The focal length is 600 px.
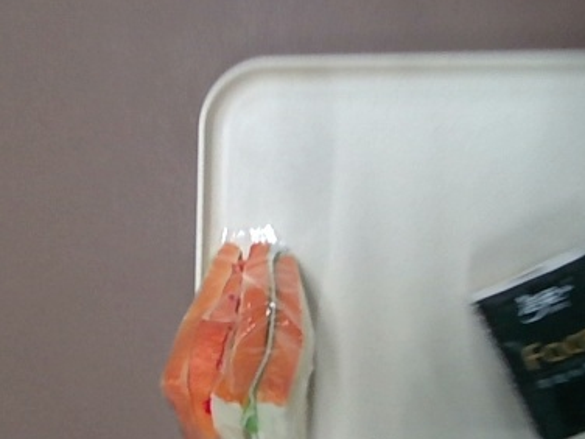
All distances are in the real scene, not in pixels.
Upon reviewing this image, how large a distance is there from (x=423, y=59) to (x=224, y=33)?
99 millimetres

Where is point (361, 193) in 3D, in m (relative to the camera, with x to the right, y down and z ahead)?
(0.033, -0.012, 0.300)

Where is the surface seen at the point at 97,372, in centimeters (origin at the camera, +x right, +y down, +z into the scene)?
(-10.6, 8.3, 31.4)

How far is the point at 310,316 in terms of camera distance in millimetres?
294

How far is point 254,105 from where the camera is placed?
304mm

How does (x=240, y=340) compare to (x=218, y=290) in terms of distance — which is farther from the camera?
(x=218, y=290)

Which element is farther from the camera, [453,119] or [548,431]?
[453,119]

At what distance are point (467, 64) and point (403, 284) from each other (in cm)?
10.8

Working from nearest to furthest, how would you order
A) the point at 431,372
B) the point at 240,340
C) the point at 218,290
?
the point at 240,340, the point at 218,290, the point at 431,372

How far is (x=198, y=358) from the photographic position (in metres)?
0.251

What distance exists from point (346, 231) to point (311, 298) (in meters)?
0.038

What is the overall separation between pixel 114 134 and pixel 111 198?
0.034 metres

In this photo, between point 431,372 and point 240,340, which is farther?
point 431,372

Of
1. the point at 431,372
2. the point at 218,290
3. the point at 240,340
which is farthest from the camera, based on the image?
the point at 431,372

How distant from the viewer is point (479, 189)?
0.971 ft

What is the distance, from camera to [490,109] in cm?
29.5

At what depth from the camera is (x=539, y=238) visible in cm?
29.4

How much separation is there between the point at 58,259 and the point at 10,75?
104 mm

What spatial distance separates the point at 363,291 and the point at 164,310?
0.340 ft

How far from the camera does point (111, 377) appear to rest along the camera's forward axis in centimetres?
31.3

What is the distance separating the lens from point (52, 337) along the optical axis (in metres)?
0.316

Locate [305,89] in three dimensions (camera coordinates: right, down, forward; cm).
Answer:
(0.6, -6.4, 30.2)

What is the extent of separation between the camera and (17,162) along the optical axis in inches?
12.48
